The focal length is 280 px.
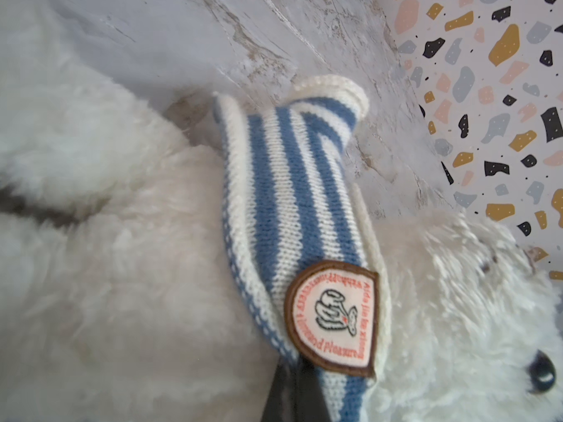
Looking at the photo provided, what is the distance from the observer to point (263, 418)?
0.07 meters

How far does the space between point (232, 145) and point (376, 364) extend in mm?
90

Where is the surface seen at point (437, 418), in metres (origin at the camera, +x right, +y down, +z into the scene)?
(0.060, 0.075, 0.105)

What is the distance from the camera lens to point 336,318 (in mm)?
86

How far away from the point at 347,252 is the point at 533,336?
3.43 inches

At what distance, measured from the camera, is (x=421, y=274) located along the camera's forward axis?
0.11m

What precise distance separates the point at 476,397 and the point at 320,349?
0.256 feet

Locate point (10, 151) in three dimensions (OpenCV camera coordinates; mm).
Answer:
(-93, -19, 101)

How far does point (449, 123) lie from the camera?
0.58 m

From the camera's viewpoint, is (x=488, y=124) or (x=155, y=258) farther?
(x=488, y=124)

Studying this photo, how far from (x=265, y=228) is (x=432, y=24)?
0.68 m

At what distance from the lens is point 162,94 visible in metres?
0.20

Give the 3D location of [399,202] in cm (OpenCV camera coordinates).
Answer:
(16.2, -1.0, 37.6)

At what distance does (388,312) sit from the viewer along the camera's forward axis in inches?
3.74

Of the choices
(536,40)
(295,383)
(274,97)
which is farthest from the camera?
(536,40)

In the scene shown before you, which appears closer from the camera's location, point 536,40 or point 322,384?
point 322,384

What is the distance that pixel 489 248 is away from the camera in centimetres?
11.3

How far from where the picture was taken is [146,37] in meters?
0.20

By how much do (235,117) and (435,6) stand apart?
655 mm

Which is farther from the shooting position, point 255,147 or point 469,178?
point 469,178

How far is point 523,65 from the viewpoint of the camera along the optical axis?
1.610ft

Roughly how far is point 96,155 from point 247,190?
2.53 inches

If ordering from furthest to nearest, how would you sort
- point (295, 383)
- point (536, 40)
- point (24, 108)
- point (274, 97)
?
point (536, 40) > point (274, 97) > point (24, 108) > point (295, 383)
